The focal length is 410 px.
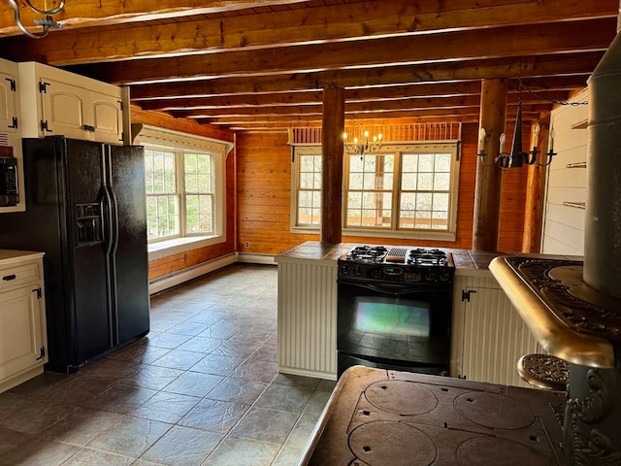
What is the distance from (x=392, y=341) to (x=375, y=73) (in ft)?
8.00

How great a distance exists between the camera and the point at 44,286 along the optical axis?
126 inches

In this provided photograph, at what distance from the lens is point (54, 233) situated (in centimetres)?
310

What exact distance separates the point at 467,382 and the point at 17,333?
309cm

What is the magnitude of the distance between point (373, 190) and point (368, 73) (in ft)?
10.3

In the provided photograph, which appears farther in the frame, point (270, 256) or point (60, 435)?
point (270, 256)

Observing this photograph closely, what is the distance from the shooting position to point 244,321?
4.57 meters

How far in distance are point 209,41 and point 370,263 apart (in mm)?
1938

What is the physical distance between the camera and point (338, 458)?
1013mm

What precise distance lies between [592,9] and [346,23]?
4.53 feet

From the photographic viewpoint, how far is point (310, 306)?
3178 millimetres

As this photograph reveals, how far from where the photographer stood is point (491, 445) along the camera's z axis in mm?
1075

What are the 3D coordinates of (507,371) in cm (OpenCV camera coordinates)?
(135, 95, 283)

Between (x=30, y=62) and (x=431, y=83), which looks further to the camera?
(x=431, y=83)

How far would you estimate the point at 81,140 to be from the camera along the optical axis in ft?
10.6

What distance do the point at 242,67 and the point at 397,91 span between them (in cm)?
176

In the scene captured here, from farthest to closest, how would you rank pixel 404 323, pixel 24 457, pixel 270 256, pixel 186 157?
pixel 270 256 > pixel 186 157 > pixel 404 323 > pixel 24 457

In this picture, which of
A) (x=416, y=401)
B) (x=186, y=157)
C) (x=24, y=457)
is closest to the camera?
(x=416, y=401)

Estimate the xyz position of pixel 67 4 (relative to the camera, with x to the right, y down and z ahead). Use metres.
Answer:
(-1.48, -1.39, 2.51)

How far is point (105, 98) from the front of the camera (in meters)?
3.68

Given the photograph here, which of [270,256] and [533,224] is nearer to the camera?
[533,224]

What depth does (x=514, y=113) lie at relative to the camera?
5578 mm

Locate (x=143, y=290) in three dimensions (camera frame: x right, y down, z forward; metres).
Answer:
(-1.60, 0.55, 3.95)
